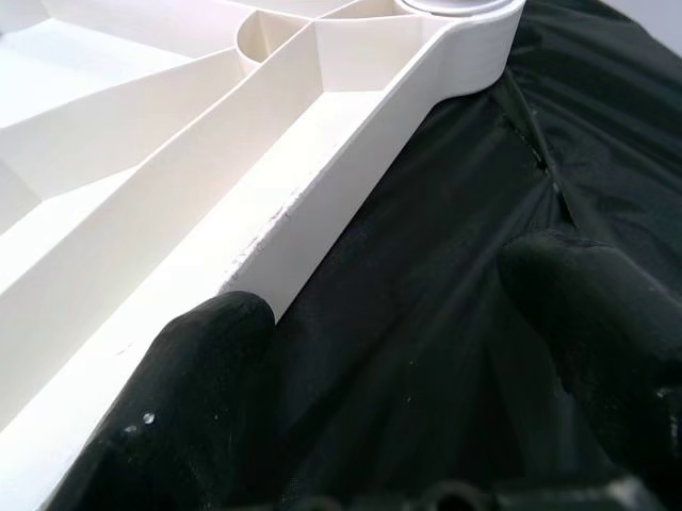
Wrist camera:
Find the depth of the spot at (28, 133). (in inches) roughly 5.5 in
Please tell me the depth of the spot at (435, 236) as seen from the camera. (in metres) roughly 0.139 m
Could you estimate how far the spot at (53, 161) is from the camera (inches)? roughly 5.7 in
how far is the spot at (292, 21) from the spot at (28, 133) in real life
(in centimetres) roughly 11.2 cm
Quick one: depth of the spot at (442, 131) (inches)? roughly 6.9 in
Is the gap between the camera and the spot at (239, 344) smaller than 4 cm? no
